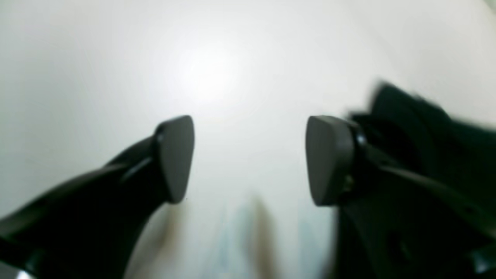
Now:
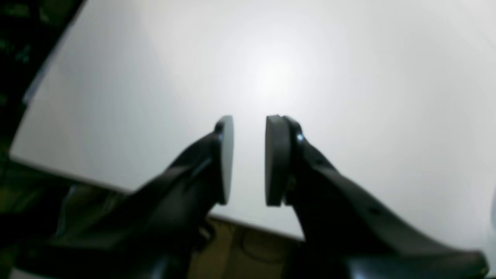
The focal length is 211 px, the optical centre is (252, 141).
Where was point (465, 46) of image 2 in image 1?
[349, 82]
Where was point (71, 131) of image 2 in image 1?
out of view
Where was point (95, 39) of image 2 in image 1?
out of view
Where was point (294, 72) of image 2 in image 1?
[132, 102]
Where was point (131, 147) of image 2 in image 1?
out of view
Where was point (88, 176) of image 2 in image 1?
out of view
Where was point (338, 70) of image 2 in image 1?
[196, 102]
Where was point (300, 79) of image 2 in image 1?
[139, 112]
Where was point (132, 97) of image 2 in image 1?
out of view
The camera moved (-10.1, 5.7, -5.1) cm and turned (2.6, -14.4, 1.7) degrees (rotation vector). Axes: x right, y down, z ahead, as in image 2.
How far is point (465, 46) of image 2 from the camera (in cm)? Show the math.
In image 1: (349, 82)
Lens distortion: too large to triangulate
Depth: about 25.2 cm
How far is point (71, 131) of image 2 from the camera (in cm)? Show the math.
In image 1: out of view, so can't triangulate
Depth: about 22.4 cm
